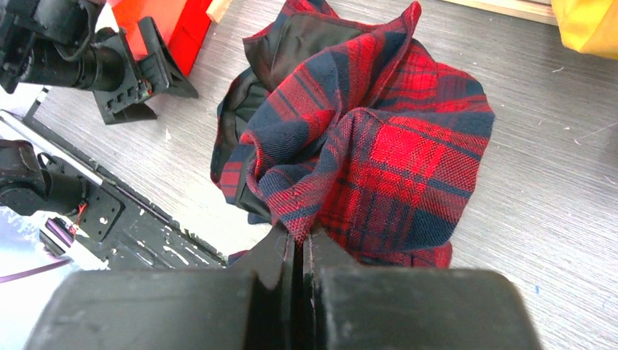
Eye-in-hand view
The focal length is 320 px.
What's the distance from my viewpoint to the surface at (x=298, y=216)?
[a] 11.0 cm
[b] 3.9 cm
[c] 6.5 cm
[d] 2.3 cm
[a] 11.0 cm
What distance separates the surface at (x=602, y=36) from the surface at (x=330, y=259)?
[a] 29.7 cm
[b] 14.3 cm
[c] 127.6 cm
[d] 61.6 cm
[a] 29.7 cm
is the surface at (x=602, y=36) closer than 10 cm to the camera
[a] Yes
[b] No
[b] No
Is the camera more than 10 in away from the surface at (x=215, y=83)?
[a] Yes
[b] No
[a] Yes
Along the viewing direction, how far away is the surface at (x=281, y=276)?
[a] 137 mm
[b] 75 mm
[b] 75 mm
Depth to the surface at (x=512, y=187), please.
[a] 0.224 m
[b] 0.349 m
[b] 0.349 m
